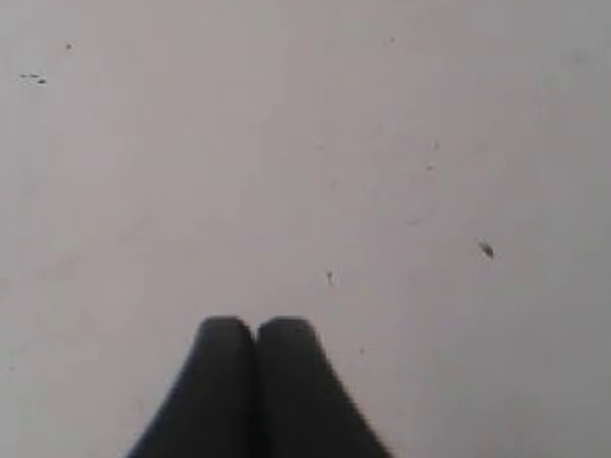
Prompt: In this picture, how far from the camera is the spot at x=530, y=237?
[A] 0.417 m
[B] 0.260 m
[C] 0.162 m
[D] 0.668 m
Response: [B] 0.260 m

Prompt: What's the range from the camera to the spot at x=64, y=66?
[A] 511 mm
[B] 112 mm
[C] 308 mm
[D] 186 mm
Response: [C] 308 mm

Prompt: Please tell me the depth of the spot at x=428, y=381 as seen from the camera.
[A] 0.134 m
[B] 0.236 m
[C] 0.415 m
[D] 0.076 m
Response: [B] 0.236 m

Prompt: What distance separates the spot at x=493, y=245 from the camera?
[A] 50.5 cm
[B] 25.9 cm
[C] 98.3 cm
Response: [B] 25.9 cm

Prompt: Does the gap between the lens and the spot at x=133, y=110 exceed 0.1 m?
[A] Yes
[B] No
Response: [A] Yes

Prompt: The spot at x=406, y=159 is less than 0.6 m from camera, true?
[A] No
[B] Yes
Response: [B] Yes

